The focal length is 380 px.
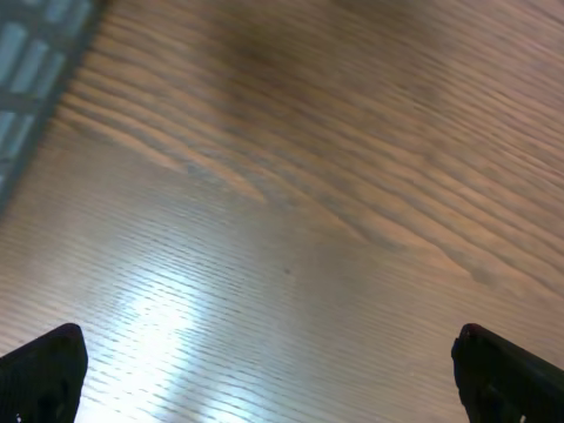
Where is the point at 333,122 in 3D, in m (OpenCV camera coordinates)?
(0.035, -0.062, 0.267)

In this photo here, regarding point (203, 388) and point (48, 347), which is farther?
point (203, 388)

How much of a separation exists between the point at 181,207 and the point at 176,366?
0.116 metres

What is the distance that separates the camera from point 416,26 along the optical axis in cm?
26.6

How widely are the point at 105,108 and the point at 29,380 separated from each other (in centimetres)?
21.5

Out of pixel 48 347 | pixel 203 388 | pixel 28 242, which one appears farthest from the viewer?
pixel 203 388

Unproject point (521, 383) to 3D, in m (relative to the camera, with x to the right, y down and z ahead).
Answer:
(0.043, 0.031, 0.070)

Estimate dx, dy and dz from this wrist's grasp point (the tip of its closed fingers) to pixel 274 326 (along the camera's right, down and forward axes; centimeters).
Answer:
(-0.1, 5.0, 18.3)

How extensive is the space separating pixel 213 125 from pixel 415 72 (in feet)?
0.477

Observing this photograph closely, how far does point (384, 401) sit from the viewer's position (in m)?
0.293

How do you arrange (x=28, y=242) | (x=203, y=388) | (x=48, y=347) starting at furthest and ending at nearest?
(x=203, y=388), (x=28, y=242), (x=48, y=347)

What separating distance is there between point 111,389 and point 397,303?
219mm

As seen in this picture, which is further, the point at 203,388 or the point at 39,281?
the point at 203,388

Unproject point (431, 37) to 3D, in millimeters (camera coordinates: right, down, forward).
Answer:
(104, -121, 268)

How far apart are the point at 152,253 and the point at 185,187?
5.2 centimetres

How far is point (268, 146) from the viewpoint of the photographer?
26.4 cm

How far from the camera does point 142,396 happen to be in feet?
0.897

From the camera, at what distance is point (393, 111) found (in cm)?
27.0

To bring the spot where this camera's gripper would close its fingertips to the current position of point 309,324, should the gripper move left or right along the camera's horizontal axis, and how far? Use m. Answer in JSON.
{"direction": "right", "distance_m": 0.025}

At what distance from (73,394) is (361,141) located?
22.9 centimetres

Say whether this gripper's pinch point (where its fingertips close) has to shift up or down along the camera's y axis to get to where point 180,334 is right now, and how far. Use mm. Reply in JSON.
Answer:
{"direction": "down", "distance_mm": 55}

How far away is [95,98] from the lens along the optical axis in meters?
0.248

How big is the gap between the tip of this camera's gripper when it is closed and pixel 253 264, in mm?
177

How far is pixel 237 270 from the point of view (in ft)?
0.889

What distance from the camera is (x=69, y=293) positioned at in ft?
0.853

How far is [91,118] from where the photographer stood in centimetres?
24.9

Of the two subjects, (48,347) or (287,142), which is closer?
(48,347)
